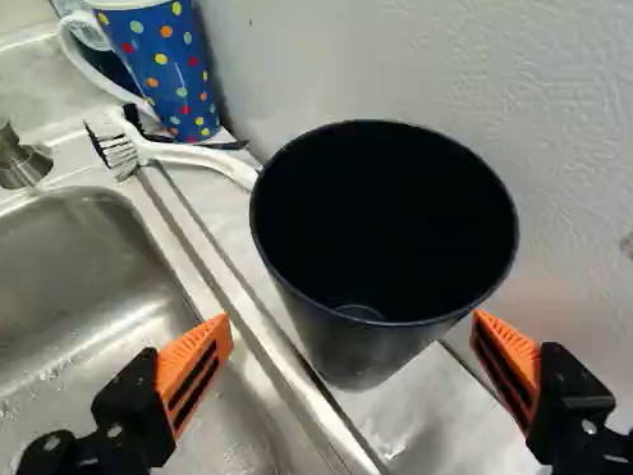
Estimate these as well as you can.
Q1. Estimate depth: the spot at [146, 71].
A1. 311 millimeters

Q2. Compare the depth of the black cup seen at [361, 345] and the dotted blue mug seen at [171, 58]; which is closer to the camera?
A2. The black cup

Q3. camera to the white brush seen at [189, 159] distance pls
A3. 344 millimeters

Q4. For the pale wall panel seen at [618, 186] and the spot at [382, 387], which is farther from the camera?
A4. The spot at [382, 387]

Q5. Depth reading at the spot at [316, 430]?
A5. 202 millimeters

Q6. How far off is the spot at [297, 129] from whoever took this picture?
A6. 269 millimeters

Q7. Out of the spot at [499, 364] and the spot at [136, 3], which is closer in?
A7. The spot at [499, 364]

